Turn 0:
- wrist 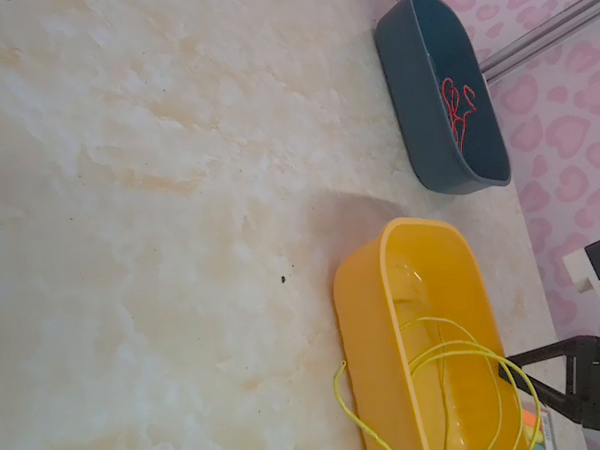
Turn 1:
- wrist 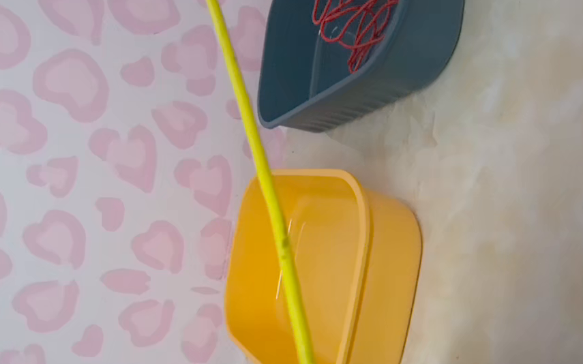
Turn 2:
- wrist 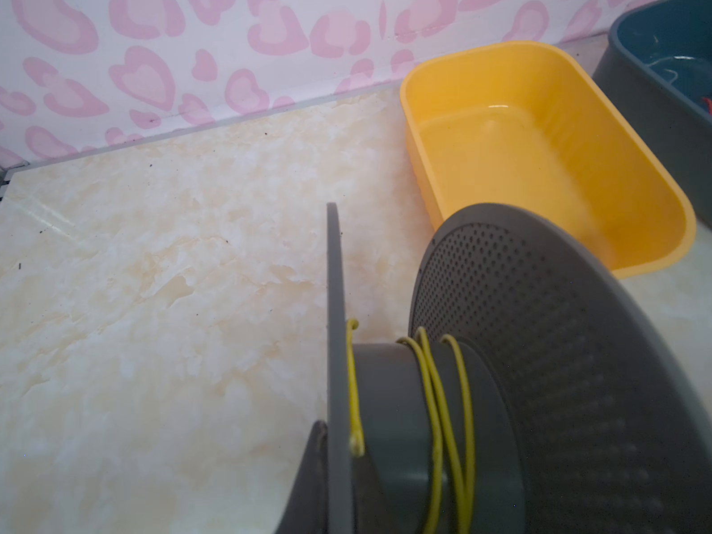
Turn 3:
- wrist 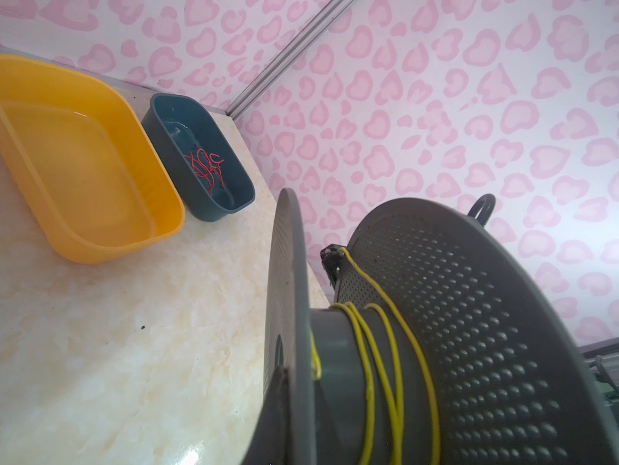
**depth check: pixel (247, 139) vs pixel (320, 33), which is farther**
pixel (247, 139)

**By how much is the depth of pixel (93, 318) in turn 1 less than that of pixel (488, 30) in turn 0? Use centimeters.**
28.0 cm

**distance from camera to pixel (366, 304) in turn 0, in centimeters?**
36.1 cm

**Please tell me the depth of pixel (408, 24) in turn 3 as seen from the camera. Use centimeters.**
65.9 cm

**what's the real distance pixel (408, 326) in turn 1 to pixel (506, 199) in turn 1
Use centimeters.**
10.9 cm

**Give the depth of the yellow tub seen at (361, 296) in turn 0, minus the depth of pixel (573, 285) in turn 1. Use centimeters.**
14.3 cm

